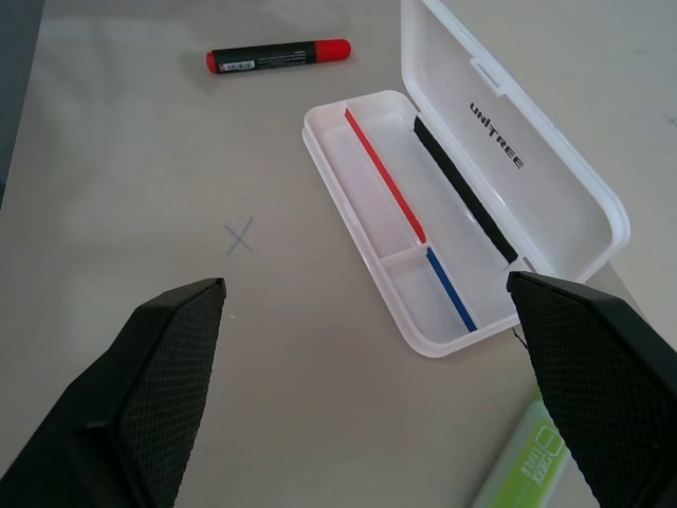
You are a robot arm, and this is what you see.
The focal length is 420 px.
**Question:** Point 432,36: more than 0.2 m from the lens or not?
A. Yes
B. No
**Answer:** A

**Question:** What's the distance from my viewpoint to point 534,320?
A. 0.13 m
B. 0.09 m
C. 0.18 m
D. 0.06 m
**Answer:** B

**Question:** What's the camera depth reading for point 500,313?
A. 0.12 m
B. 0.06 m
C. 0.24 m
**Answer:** C

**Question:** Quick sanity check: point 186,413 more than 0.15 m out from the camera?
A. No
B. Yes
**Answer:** A

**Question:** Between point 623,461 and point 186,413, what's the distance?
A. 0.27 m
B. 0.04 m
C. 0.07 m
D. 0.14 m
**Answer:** C

